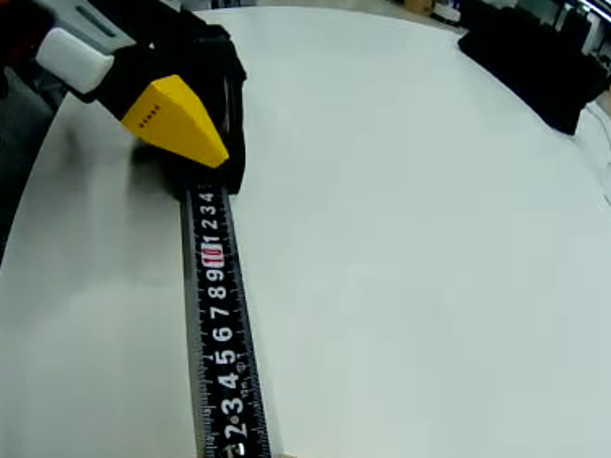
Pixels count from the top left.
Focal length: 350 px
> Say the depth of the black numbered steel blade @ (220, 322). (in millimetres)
129mm
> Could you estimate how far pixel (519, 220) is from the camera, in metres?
0.228m
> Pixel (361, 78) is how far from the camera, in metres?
0.321m
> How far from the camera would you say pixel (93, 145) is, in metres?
0.215m
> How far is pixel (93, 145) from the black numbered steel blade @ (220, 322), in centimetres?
17.8cm
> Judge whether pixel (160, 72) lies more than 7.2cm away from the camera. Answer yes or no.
yes
